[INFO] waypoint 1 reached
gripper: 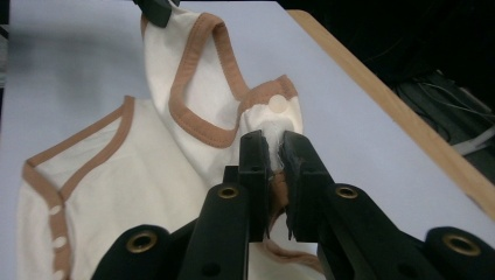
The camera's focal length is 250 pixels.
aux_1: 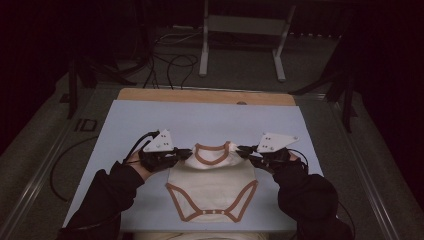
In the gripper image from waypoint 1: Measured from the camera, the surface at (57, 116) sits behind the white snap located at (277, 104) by 169 mm.
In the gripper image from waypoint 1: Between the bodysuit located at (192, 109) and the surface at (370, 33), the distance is 1641 mm.
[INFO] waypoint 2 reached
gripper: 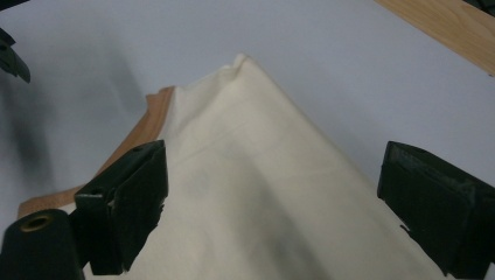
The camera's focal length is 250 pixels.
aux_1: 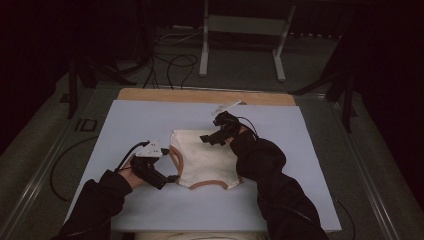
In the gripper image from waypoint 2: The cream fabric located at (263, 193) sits 176 mm from the camera.
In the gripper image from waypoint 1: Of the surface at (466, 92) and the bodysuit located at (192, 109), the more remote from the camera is the surface at (466, 92).
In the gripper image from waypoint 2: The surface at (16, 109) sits 241 mm from the camera.
